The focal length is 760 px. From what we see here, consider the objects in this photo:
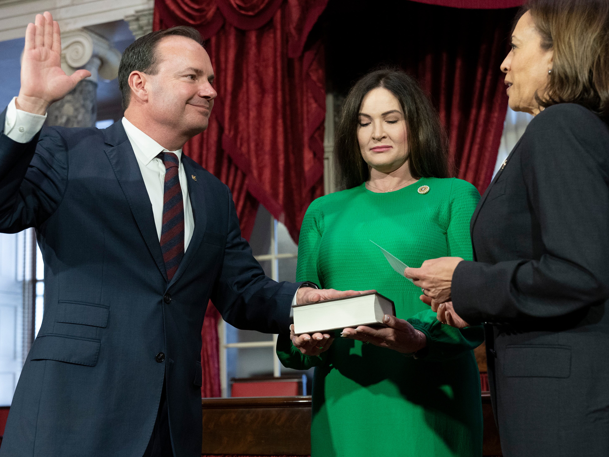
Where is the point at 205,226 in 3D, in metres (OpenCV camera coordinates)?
(-0.26, -0.01, 2.02)

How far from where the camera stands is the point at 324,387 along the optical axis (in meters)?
2.12

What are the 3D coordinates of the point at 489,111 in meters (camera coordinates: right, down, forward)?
(1.34, -0.85, 5.47)

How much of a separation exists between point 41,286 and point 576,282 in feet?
28.6

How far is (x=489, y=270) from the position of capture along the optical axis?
56.8 inches

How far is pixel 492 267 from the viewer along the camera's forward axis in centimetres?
145

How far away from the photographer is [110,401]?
172 cm

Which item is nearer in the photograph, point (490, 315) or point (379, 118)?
point (490, 315)

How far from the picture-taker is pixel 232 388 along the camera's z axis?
214 inches

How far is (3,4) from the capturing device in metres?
6.23

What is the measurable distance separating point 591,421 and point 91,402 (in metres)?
1.05

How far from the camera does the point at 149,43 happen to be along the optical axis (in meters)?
2.27

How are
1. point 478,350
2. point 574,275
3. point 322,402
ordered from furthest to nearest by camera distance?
point 478,350, point 322,402, point 574,275

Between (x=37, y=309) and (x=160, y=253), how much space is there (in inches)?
311

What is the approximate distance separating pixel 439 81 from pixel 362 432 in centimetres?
404

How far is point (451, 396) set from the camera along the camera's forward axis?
202 centimetres

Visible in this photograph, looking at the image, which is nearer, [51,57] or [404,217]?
[51,57]

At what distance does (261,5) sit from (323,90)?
31.2 inches

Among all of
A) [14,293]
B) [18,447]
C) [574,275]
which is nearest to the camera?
[574,275]

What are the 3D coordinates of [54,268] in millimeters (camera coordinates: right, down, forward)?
(-605, 97, 1831)

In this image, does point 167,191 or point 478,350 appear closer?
point 167,191

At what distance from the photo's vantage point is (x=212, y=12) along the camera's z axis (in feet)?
18.3

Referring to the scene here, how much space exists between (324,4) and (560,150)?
3.80 metres
